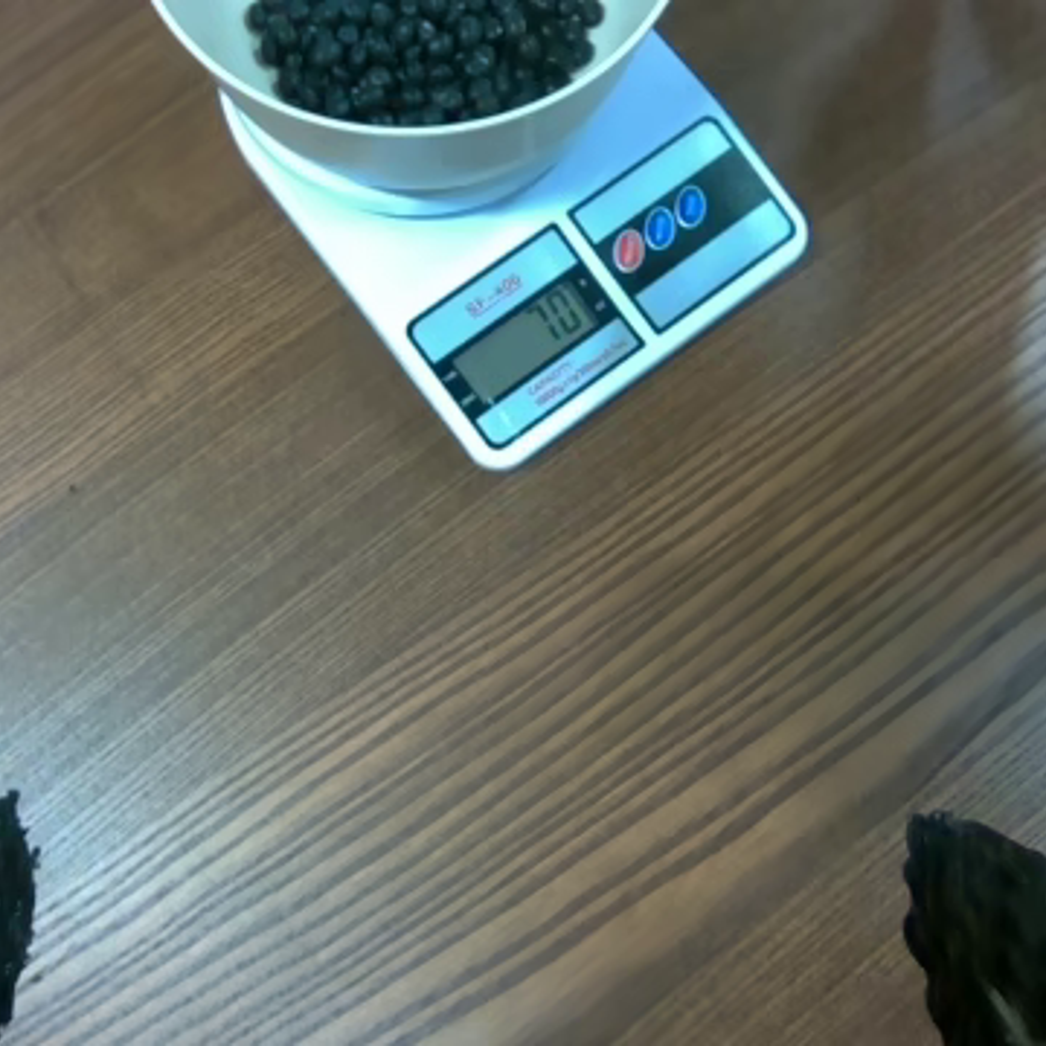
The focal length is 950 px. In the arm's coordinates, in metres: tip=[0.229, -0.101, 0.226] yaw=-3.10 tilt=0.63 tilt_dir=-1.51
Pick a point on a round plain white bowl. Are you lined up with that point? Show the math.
Round plain white bowl: at (451, 158)
Spot straight below the gripper: (502, 742)
Offset right in the picture ~ -0.015 m
Offset up in the picture ~ 0.170 m
Picture right, in the arm's axes = (cos(yaw), sin(yaw)) = (cos(-3.10), sin(-3.10)) = (-0.999, -0.042)
Picture up, in the arm's axes = (-sin(yaw), cos(yaw)) = (0.042, -0.999)
Move = offset right * picture right + offset up * picture up = -0.015 * (-0.999, -0.042) + 0.170 * (0.042, -0.999) = (0.022, -0.169) m
Goal = tip + move = (0.229, -0.101) + (0.022, -0.169) = (0.251, -0.270) m
Length of the move = sqrt(0.022**2 + (-0.169)**2) = 0.170 m
Lined up (within 0.02 m)? 0.170 >= 0.02, so no
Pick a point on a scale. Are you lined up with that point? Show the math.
Scale: at (536, 289)
Spot straight below the gripper: (502, 742)
Offset right in the picture ~ 0.012 m
Offset up in the picture ~ 0.158 m
Picture right, in the arm's axes = (cos(yaw), sin(yaw)) = (cos(-3.10), sin(-3.10)) = (-0.999, -0.042)
Picture up, in the arm's axes = (-sin(yaw), cos(yaw)) = (0.042, -0.999)
Move = offset right * picture right + offset up * picture up = 0.012 * (-0.999, -0.042) + 0.158 * (0.042, -0.999) = (-0.005, -0.158) m
Goal = tip + move = (0.229, -0.101) + (-0.005, -0.158) = (0.224, -0.259) m
Length of the move = sqrt((-0.005)**2 + (-0.158)**2) = 0.158 m
Lined up (within 0.02 m)? 0.158 >= 0.02, so no
